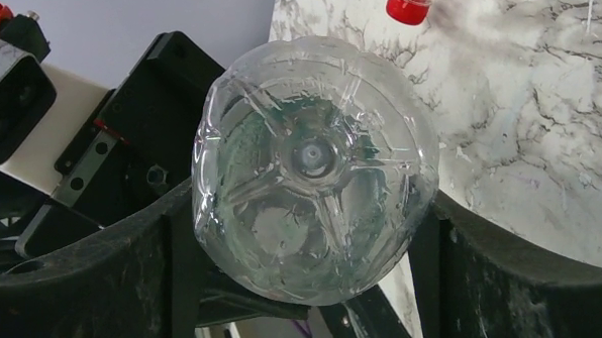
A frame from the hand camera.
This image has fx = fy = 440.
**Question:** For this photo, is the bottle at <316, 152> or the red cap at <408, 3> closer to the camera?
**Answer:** The closer one is the bottle.

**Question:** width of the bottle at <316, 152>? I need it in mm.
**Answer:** It measures about 64 millimetres.

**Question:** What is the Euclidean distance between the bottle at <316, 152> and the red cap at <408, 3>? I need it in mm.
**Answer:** Estimated: 246 millimetres.

